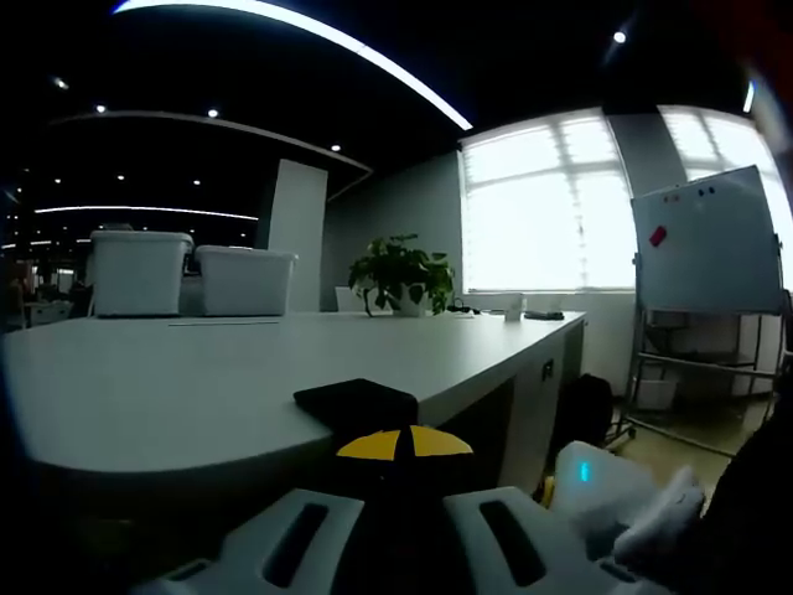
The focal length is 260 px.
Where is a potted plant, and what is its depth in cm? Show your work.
Location: (402, 275)
Endpoints: (348, 275), (452, 273)
Apparent span = sqrt((452 - 348)^2 + (275 - 273)^2) = 104 px
True span: about 41.5 cm
Distance = focal length * true span / apparent span = 260 * 41.5 / 104 = 103.8 cm
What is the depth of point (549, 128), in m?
2.012
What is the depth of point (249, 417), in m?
0.106
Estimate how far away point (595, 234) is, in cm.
179.2
